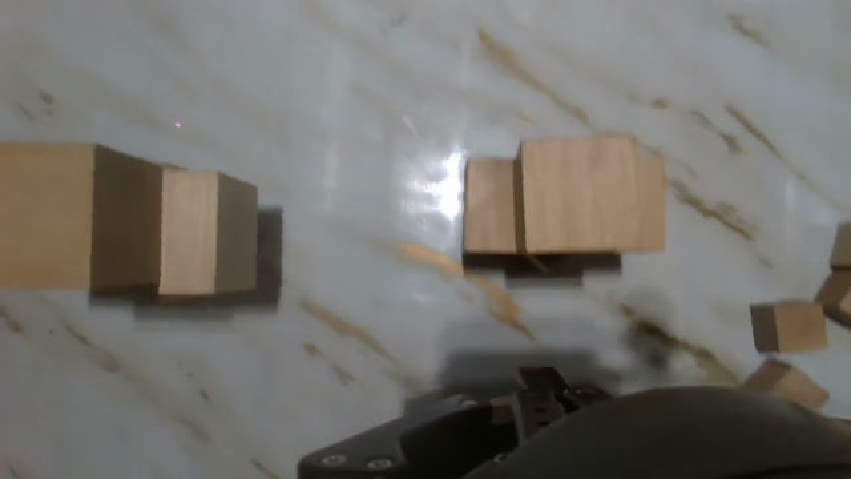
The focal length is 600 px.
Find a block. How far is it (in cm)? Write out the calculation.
Position in the image: (81, 192)
Edges: (81, 144), (81, 288)
Size in pixels = 288 − 144 = 144 px
True size ≈ 5.4 cm
Distance = focal length × true size ÷ size in pixels = 600 × 5.4 ÷ 144 = 22.5 cm
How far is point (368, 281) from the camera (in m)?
0.399
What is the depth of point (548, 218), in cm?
25.6
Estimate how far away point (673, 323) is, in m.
0.394
